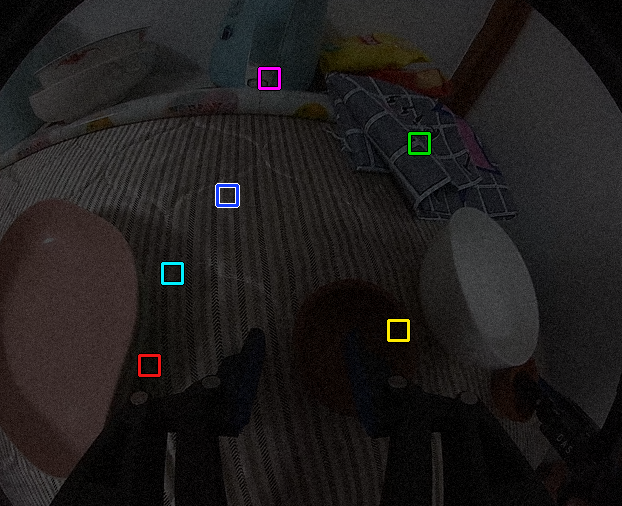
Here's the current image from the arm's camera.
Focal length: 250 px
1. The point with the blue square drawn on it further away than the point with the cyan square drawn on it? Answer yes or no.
yes
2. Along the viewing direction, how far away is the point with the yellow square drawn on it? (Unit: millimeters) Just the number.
129
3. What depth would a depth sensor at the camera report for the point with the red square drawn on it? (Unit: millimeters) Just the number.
104
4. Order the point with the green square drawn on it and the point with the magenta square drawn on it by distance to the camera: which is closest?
point with the green square drawn on it
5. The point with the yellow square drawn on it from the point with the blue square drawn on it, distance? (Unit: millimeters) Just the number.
150
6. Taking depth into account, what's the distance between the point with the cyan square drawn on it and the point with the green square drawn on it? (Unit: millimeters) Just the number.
219
